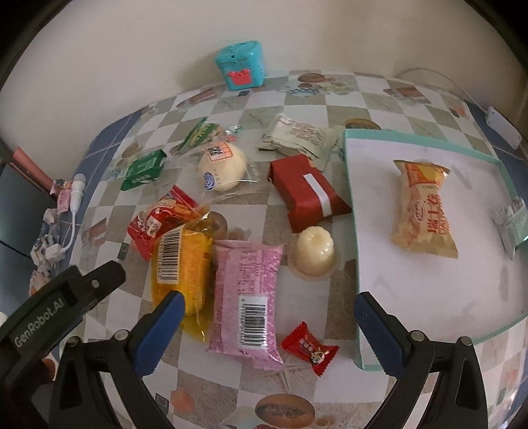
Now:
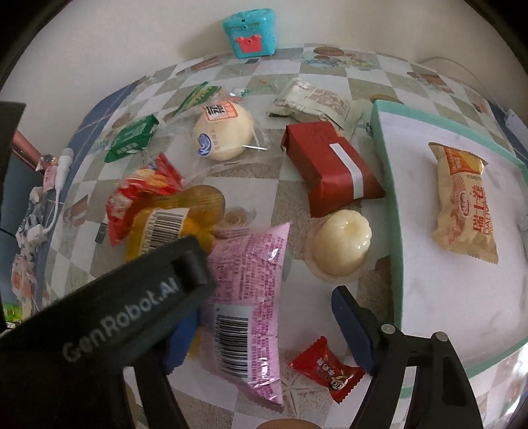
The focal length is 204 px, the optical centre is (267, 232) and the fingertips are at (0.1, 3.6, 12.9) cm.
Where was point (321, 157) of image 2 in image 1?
[297, 187]
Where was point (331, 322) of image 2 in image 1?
[309, 311]
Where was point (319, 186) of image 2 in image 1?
[295, 209]
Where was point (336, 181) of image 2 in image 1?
[307, 205]
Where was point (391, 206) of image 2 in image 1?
[353, 221]
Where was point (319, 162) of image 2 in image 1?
[295, 191]
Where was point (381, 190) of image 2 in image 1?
[347, 207]
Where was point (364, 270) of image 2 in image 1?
[334, 270]
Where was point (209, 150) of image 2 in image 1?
[213, 186]
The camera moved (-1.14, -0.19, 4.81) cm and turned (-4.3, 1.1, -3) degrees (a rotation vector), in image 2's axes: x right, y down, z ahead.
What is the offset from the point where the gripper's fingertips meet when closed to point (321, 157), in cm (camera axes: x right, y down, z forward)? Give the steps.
Same point in image 1: (297, 187)
Lens distortion: too large to triangulate
Depth ≈ 12.8 cm
Right of the camera ≈ 3.7 cm
Down from the camera ≈ -5.1 cm
Offset = (right, down, depth) − fingertips = (3.7, -5.1, 12.8) − (0.1, 3.6, 12.9) = (3.6, -8.7, -0.1) cm
Between the fingers? no
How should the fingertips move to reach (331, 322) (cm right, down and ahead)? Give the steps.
Same point in image 1: (309, 311)
Lens distortion: too large to triangulate
Depth ≈ 12.0 cm
Right of the camera ≈ 4.2 cm
Down from the camera ≈ 5.9 cm
Offset = (right, down, depth) − fingertips = (4.2, 5.9, 12.0) − (0.1, 3.6, 12.9) = (4.1, 2.3, -0.9) cm
Between the fingers? no
